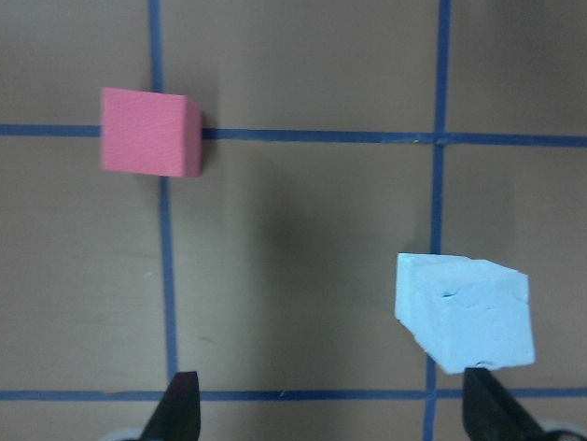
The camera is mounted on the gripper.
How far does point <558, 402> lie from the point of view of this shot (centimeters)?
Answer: About 45.1 centimeters from the camera.
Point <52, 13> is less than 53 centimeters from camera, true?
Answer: Yep.
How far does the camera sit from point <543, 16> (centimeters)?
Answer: Roughly 41.0 centimeters.
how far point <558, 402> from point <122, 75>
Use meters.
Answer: approx 0.550 meters
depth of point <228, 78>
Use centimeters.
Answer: 41.1 centimeters from the camera.
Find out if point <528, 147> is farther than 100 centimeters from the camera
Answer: Nope.
